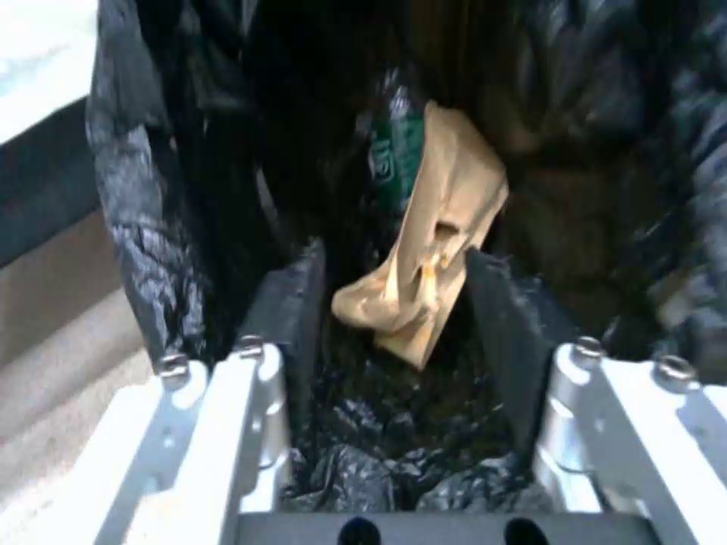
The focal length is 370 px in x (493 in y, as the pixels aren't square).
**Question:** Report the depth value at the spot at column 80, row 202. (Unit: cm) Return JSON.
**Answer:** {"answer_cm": 49.3}

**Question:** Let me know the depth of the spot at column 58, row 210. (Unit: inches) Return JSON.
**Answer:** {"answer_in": 19.0}

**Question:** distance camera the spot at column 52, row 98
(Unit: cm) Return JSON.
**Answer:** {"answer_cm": 39.2}

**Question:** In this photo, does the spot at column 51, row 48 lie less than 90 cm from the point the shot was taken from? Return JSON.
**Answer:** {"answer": true}

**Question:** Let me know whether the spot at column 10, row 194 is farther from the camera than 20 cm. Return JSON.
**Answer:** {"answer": true}

